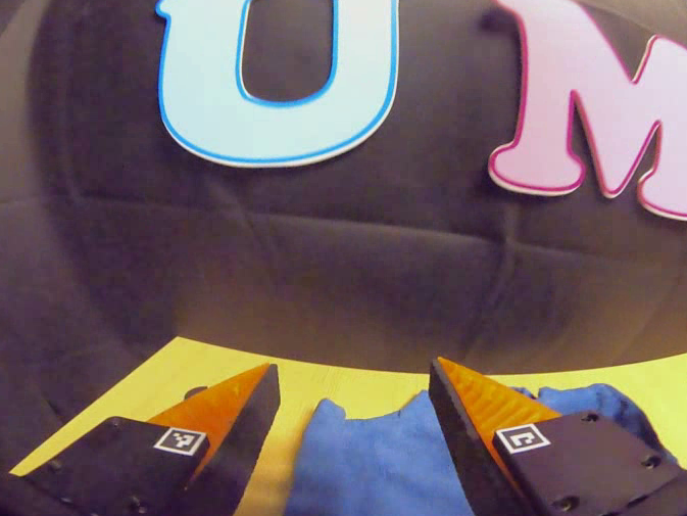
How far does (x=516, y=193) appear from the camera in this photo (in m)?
0.315

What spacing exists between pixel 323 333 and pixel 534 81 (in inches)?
17.22

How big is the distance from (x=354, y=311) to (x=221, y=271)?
0.593ft

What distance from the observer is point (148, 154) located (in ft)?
1.106

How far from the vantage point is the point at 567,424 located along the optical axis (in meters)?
0.069

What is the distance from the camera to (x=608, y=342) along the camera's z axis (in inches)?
15.43

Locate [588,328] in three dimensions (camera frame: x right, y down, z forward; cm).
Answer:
(37.1, 12.4, 38.3)

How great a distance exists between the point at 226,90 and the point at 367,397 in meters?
0.466

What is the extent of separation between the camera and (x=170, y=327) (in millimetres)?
464

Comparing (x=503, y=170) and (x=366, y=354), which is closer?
(x=503, y=170)

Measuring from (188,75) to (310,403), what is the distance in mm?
487

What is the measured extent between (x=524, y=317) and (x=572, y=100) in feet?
1.039

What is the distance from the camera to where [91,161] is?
13.60 inches

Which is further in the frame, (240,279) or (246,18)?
(240,279)

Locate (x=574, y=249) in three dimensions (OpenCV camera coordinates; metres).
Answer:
(0.288, -0.010, 0.335)

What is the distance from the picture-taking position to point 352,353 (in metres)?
0.440

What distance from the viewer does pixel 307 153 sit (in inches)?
12.60

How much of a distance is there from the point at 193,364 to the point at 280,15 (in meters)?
0.545

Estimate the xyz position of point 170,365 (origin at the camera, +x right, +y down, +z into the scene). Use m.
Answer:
(-0.273, 0.194, 0.440)

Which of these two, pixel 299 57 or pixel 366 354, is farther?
pixel 366 354

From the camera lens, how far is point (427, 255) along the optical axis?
36.0 centimetres
